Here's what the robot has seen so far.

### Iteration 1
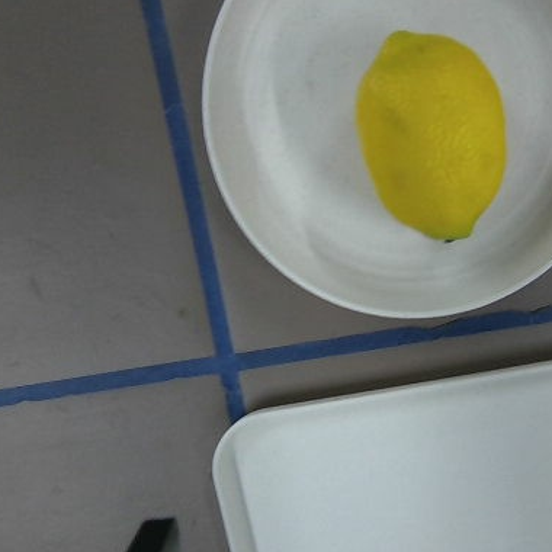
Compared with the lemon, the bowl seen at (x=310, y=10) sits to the left in the photo.
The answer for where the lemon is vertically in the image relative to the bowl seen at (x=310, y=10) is down.

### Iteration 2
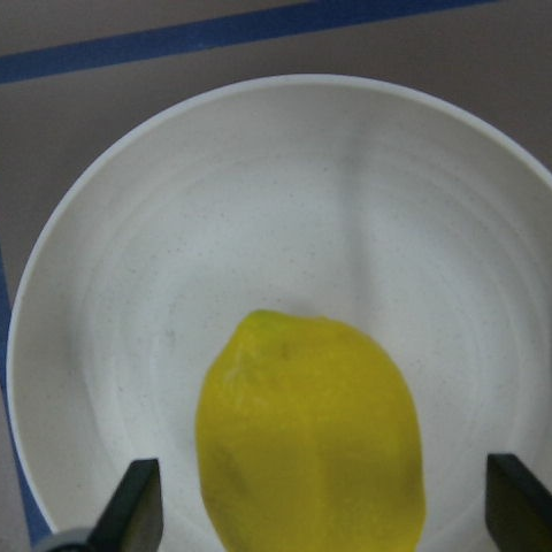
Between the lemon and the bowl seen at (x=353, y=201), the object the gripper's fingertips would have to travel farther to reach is the bowl.
